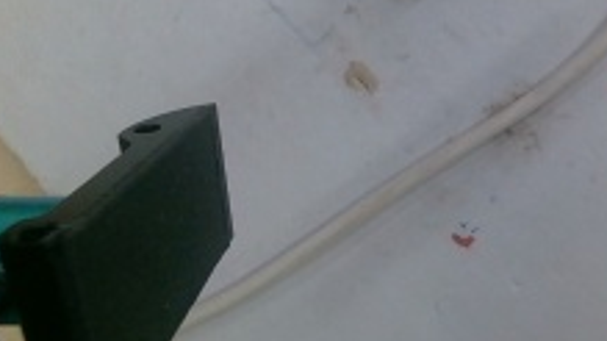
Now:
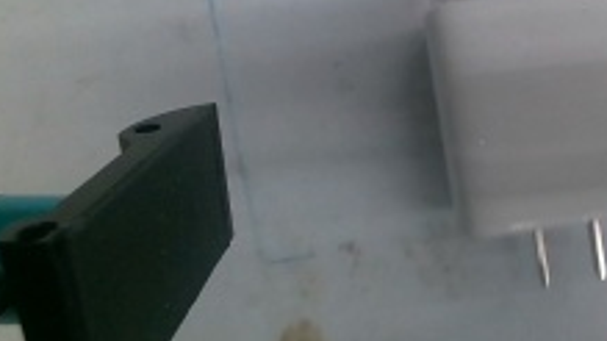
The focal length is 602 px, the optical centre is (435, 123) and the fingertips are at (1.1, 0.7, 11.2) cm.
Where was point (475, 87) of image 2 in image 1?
out of view
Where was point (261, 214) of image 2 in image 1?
[297, 23]
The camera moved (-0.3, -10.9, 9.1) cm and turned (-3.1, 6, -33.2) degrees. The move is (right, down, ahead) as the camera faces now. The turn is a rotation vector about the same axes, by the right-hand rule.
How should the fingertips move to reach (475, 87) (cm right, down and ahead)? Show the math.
Match in image 1: out of view, so can't triangulate
Depth by eye: about 13.2 cm
Right of the camera = (x - centre x) * depth / focal length = (475 - 435) * 13.2 / 602 = 0.9 cm
Down from the camera = (y - centre y) * depth / focal length = (87 - 123) * 13.2 / 602 = -0.8 cm
Offset = (right, down, depth) - fingertips = (0.9, -0.8, 13.2) - (1.1, 0.7, 11.2) = (-0.2, -1.5, 2.0) cm
If I closed now, would that point be between the fingertips? no
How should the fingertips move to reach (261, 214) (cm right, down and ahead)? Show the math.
Match in image 1: (297, 23)
Lens distortion: small
With the camera's turn undone = (297, 23) rotated by (3.1, -6, 33.2) degrees = (321, -92)
Shift in y = -92 - 214 = -306 px
Pixels from centre = -92 - 123 = -215 px
Depth = (focal length * move down - pixels from centre * move ahead) / shift = (602 * (-10.9) - (-215) * 9.1) / (-306) = (-6561.8 - (-1956.5)) / (-306) = -4605.3 / (-306) = 15.1 cm
Right of the camera = (x - centre x) * depth / focal length = (261 - 435) * 15.1 / 602 = -4.4 cm
Down from the camera = (y - centre y) * depth / focal length = (214 - 123) * 15.1 / 602 = 2.3 cm
Offset = (right, down, depth) - fingertips = (-4.4, 2.3, 15.1) - (1.1, 0.7, 11.2) = (-5.5, 1.6, 3.9) cm
If I closed now, would that point be between the fingertips? no
